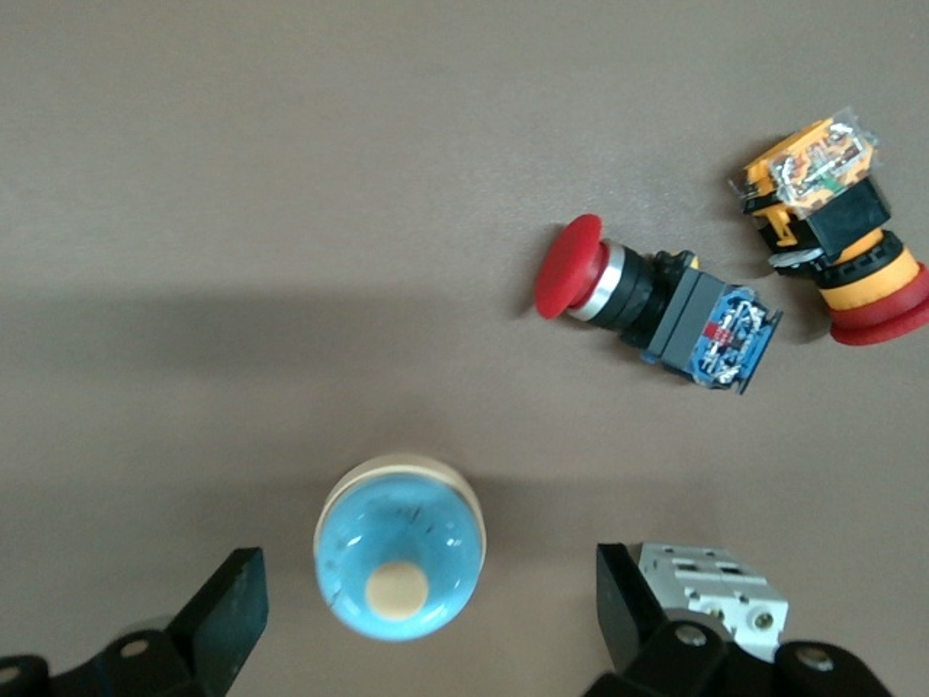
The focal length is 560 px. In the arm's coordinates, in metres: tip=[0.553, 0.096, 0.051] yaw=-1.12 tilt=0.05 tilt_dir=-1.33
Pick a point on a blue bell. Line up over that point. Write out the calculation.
Blue bell: at (398, 549)
Going straight down, the gripper lands at: (431, 518)
Offset right in the picture ≈ -0.011 m
Offset up in the picture ≈ -0.009 m
Picture right, in the arm's axes = (cos(yaw), sin(yaw)) = (cos(-1.12), sin(-1.12)) = (0.436, -0.900)
Picture up, in the arm's axes = (-sin(yaw), cos(yaw)) = (0.900, 0.436)
Move = offset right · picture right + offset up · picture up = -0.011 · (0.436, -0.900) + (-0.009) · (0.900, 0.436) = (-0.013, 0.006) m
Goal = tip + move = (0.553, 0.096) + (-0.013, 0.006) = (0.540, 0.102) m
Distance to move = √((-0.013)² + 0.006²) = 0.014 m
Already lined up (within 0.02 m)? 0.014 < 0.02, so yes
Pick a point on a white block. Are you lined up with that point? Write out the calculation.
White block: at (716, 583)
Going straight down, the gripper lands at: (431, 518)
Offset right in the picture ≈ 0.101 m
Offset up in the picture ≈ -0.029 m
Picture right, in the arm's axes = (cos(yaw), sin(yaw)) = (cos(-1.12), sin(-1.12)) = (0.436, -0.900)
Picture up, in the arm's axes = (-sin(yaw), cos(yaw)) = (0.900, 0.436)
Move = offset right · picture right + offset up · picture up = 0.101 · (0.436, -0.900) + (-0.029) · (0.900, 0.436) = (0.018, -0.104) m
Goal = tip + move = (0.553, 0.096) + (0.018, -0.104) = (0.571, -0.008) m
Distance to move = √(0.018² + (-0.104)²) = 0.106 m
Lined up (within 0.02 m)? 0.106 ≥ 0.02, so no
